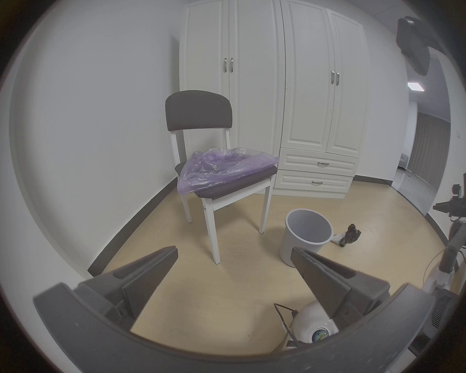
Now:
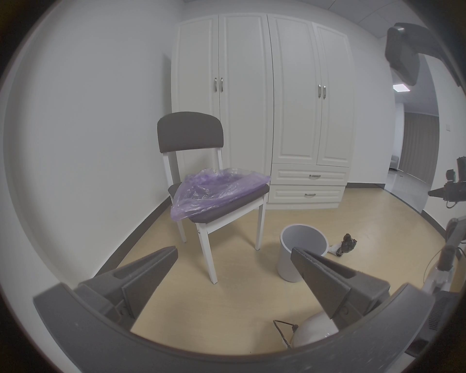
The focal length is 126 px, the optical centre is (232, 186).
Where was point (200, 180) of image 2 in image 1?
[207, 158]
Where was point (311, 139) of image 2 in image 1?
[322, 126]
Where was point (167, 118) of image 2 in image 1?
[175, 96]
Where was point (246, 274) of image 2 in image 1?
[249, 256]
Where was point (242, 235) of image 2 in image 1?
[247, 218]
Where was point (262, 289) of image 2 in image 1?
[264, 272]
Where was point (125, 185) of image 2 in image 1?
[131, 165]
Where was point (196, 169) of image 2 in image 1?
[203, 151]
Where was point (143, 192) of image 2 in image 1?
[149, 172]
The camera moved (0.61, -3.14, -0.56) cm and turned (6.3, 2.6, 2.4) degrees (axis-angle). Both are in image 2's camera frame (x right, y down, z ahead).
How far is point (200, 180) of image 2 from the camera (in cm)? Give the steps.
Same point in image 1: (207, 158)
Lens distortion: small
Corrected for the turn = (207, 158) rotated by (-6.3, -2.6, -2.4) degrees = (201, 173)
Disparity in y = 173 − 180 = -7 px, too small to triangulate
Estimated depth ≈ 54.9 cm
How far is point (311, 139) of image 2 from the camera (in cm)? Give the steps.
Same point in image 1: (322, 126)
Lens distortion: too large to triangulate
Estimated depth ≈ 86.2 cm
